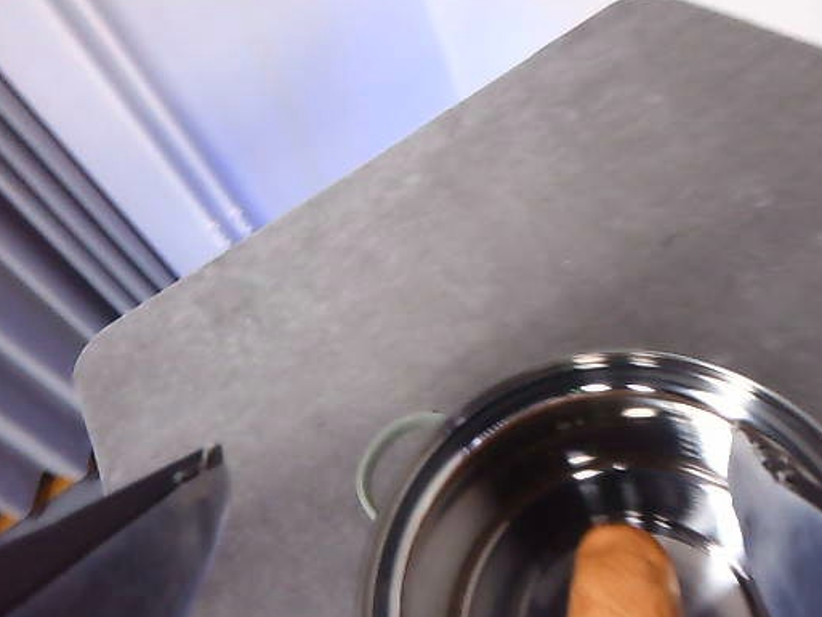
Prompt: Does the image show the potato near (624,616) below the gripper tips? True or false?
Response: true

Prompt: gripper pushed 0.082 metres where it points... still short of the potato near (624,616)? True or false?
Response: true

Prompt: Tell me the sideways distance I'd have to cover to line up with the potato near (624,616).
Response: right: 2.6 inches

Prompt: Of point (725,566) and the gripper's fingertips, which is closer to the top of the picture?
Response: the gripper's fingertips

